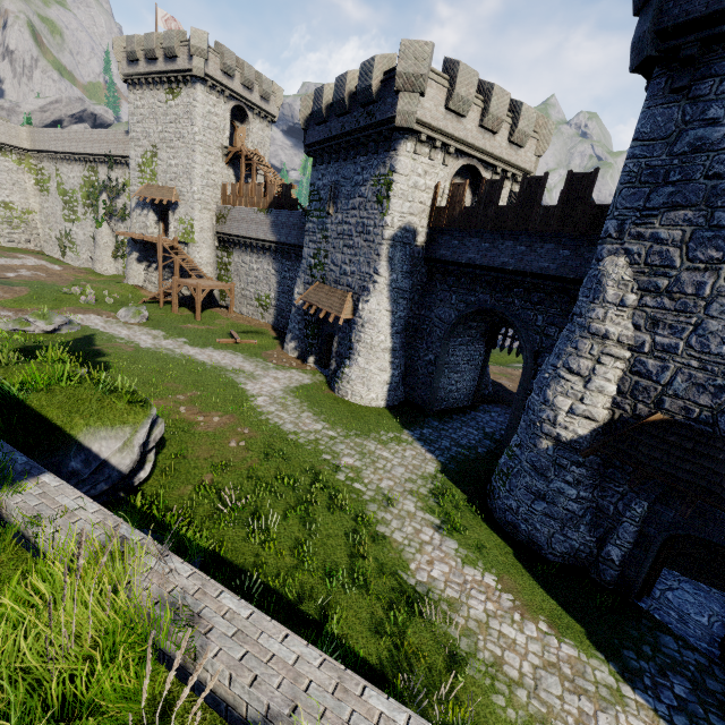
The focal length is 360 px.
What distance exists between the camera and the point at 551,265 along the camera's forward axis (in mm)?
14492

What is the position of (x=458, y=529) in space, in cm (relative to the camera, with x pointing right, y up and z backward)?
(315, -549, -1191)

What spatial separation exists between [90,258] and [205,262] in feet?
79.4

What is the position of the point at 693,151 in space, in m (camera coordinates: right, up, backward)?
(8.05, 5.13, -8.80)

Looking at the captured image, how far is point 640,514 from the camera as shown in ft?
32.3

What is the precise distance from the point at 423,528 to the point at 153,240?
3612 cm

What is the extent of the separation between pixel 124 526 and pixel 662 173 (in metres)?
13.4

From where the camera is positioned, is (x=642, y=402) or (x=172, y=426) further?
(x=172, y=426)

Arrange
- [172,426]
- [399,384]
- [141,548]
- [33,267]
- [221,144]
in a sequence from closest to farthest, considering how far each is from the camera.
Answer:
[141,548]
[172,426]
[399,384]
[221,144]
[33,267]

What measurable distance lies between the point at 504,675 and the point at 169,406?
15835mm

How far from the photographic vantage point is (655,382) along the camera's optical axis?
31.5ft

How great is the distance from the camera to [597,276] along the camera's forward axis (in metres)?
10.5

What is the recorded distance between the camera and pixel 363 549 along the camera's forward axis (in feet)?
34.4

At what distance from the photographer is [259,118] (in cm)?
3850

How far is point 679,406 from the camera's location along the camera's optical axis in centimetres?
923

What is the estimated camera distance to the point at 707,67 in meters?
8.55

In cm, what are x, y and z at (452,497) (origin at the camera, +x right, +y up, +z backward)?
(336, -504, -1351)

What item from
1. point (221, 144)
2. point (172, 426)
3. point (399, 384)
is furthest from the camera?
point (221, 144)

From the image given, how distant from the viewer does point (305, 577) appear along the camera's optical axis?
9305 mm

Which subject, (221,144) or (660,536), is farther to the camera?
(221,144)

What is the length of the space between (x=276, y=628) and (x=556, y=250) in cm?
1547

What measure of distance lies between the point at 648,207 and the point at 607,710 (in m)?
11.7
